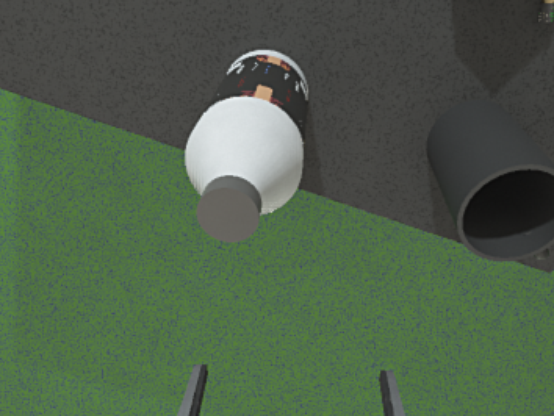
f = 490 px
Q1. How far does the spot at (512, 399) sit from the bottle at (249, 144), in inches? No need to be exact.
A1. Approximately 61in.

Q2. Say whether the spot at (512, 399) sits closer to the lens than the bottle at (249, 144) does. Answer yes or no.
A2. No.

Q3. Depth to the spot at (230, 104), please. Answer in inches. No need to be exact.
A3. Approximately 11in.

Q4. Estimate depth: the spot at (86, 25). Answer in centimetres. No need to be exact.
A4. Approximately 38cm.

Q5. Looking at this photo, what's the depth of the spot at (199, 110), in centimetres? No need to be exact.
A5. Approximately 40cm.

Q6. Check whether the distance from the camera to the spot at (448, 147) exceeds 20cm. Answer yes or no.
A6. Yes.

